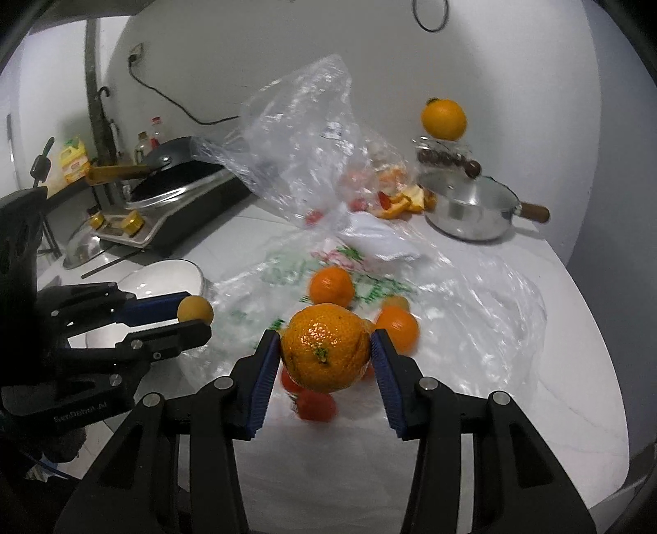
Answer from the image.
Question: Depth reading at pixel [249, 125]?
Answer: Maybe 32 cm.

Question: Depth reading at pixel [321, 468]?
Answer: Maybe 13 cm.

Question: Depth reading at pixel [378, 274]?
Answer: Maybe 26 cm.

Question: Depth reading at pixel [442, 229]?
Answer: Maybe 35 cm.

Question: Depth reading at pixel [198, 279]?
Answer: Maybe 26 cm.

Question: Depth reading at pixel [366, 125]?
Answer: Maybe 55 cm.

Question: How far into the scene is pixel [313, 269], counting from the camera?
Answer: Approximately 29 cm.

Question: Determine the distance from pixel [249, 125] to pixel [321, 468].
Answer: I get 41 cm.

